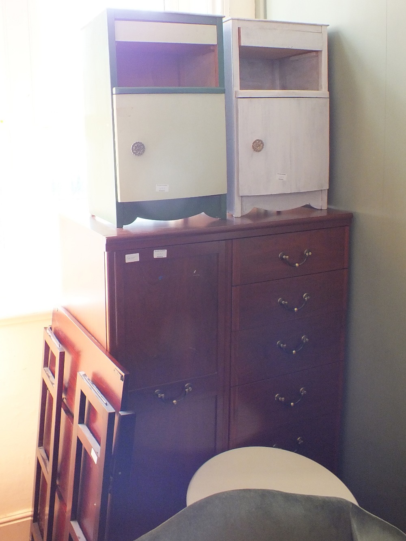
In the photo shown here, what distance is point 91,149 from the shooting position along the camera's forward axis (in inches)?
61.9

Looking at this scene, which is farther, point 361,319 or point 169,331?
point 361,319

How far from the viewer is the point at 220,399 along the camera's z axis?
1593 mm

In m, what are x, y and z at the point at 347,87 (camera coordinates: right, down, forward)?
(0.46, -0.59, 1.70)

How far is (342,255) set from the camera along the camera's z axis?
1.73m

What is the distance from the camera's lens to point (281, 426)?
1.73 meters

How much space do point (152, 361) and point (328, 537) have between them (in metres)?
0.67

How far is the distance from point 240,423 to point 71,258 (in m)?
0.74

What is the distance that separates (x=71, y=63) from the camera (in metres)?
1.80

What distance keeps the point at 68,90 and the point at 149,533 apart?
4.70 ft

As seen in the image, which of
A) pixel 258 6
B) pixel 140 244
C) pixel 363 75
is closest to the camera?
pixel 140 244

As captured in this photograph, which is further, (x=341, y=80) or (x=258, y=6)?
(x=258, y=6)

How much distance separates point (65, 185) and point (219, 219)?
23.7 inches

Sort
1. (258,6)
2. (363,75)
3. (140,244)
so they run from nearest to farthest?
(140,244)
(363,75)
(258,6)

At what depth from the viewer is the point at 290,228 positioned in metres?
1.60

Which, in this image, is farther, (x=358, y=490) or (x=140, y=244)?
(x=358, y=490)

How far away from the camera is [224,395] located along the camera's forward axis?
5.24 ft

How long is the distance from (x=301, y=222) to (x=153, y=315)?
0.54 m

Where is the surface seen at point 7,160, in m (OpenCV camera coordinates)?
(-0.64, -0.36, 1.74)

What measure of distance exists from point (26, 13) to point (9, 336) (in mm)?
1059

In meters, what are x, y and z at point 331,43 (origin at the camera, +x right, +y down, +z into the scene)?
(0.42, -0.75, 1.75)

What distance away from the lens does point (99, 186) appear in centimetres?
155

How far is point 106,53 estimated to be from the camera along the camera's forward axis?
4.49 feet
